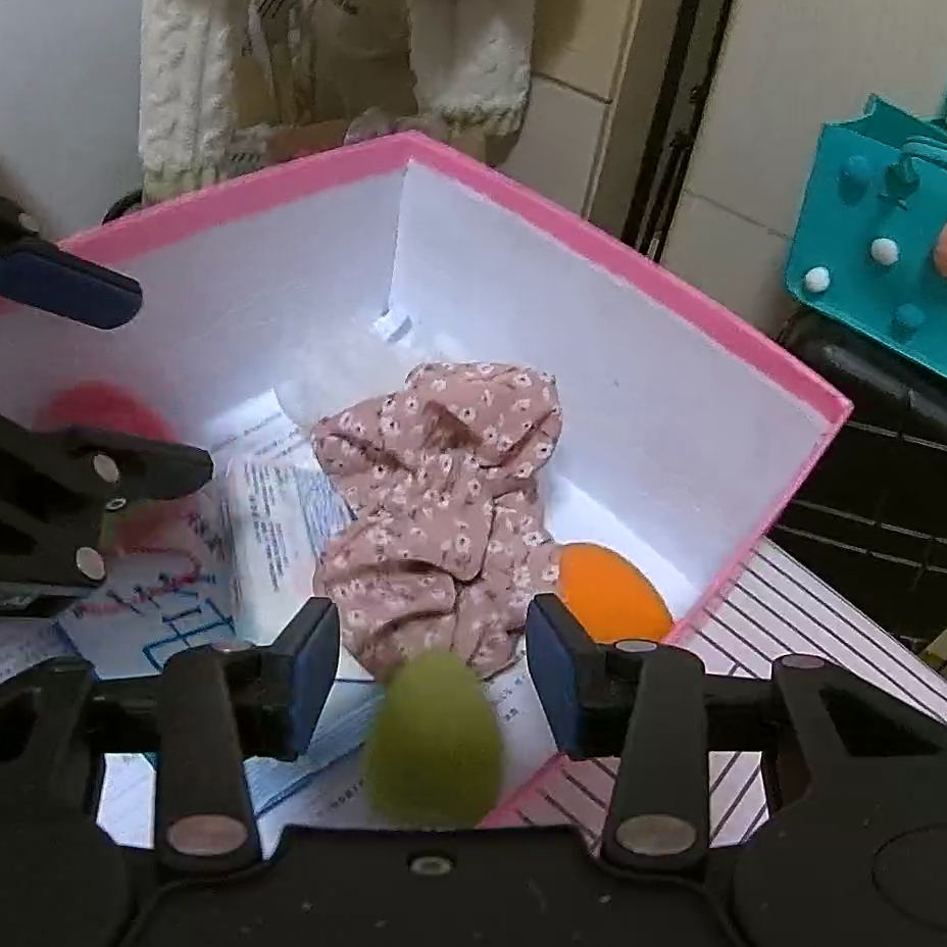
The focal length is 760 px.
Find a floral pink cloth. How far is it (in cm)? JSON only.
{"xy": [442, 474], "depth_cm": 23.4}
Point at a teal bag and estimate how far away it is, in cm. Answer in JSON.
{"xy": [942, 259], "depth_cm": 54.7}
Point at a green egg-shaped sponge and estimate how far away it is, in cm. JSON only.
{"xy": [434, 744], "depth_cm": 20.3}
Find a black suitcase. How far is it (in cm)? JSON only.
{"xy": [921, 494], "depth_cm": 66.2}
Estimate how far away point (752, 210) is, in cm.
84.6
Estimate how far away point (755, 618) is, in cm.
28.2
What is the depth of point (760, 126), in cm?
77.7
